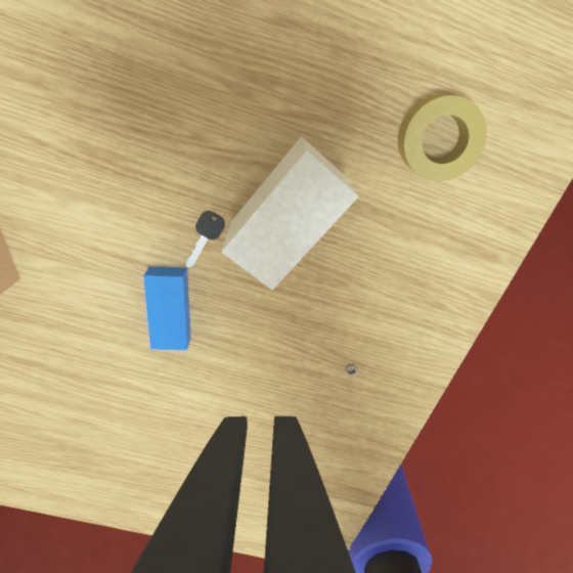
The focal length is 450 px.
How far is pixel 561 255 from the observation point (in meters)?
1.208

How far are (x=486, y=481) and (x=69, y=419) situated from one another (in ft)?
5.115

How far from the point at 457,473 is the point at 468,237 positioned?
1445 mm

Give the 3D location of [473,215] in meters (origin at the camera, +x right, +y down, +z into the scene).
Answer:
(0.145, -0.055, 0.347)

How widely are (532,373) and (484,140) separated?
128.8cm

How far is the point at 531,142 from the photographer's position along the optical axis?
325 millimetres

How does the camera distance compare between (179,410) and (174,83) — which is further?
(179,410)

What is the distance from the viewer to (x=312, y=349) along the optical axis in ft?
1.302

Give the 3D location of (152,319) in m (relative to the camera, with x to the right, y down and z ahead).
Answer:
(-0.107, 0.027, 0.360)

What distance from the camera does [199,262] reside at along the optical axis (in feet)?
1.181

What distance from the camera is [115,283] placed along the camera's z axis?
1.203 feet

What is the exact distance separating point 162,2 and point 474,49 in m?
0.206

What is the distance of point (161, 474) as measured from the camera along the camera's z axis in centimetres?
45.8

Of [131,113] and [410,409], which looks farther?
[410,409]

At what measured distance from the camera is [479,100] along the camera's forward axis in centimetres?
31.2

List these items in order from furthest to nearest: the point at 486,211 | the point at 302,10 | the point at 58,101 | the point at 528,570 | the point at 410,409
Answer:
the point at 528,570 > the point at 410,409 > the point at 486,211 > the point at 58,101 > the point at 302,10

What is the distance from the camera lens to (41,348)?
391mm
